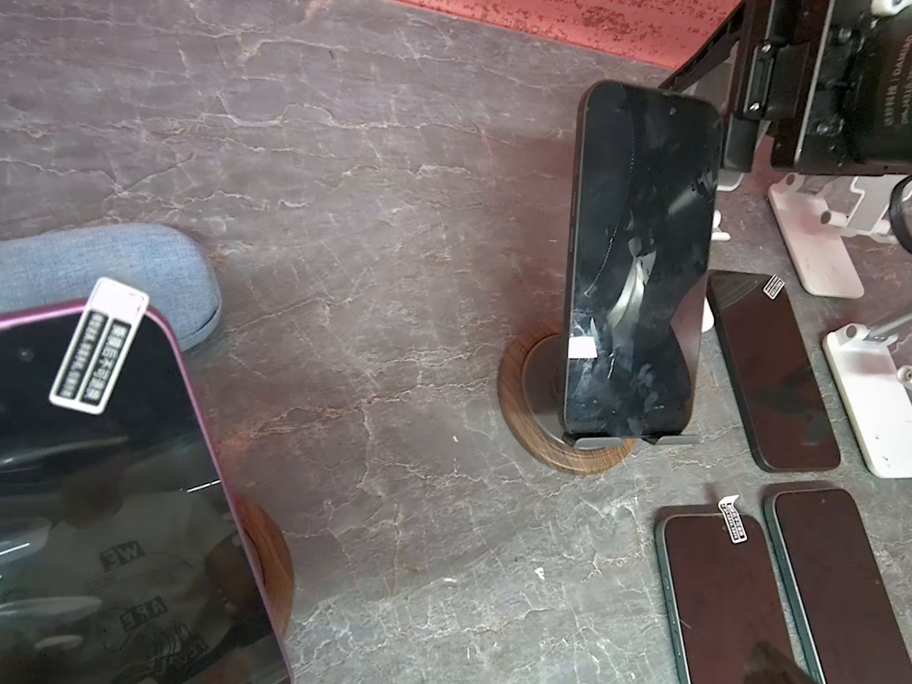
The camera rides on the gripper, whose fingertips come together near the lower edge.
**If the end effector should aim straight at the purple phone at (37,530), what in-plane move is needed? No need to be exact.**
11 centimetres left and 0 centimetres up.

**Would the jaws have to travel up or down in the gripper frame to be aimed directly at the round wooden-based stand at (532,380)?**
Down.

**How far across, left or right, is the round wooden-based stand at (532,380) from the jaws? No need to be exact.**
2 centimetres right.

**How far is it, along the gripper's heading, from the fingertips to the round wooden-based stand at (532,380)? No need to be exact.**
Around 20 centimetres.

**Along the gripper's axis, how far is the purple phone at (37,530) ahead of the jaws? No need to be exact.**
Around 3 centimetres.

